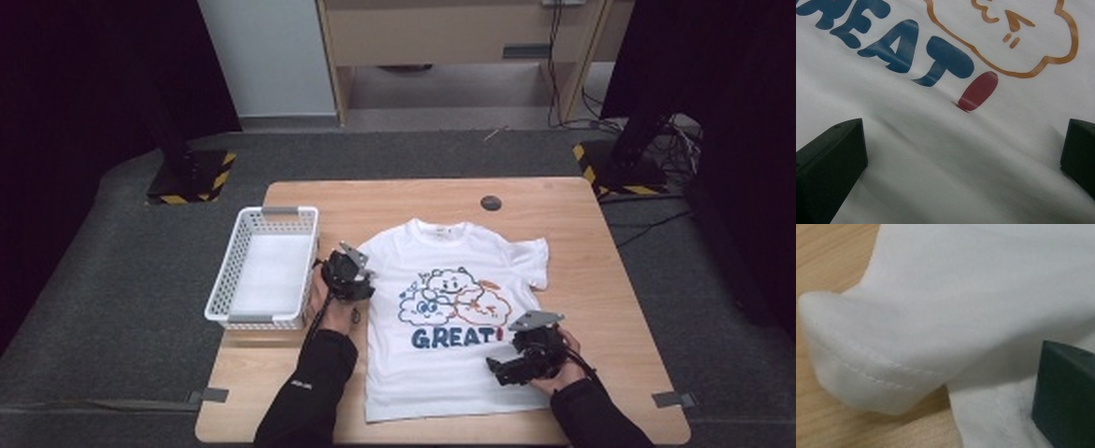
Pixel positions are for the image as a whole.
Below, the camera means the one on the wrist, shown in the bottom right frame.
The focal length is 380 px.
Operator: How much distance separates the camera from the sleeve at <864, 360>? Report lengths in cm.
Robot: 9.2
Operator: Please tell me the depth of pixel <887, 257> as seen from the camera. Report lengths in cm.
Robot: 13.4
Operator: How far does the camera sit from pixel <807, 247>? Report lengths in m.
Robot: 0.161
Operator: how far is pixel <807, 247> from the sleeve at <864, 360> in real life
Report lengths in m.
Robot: 0.093
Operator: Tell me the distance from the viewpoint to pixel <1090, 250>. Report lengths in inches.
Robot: 4.5
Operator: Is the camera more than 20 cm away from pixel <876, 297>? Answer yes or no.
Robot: no
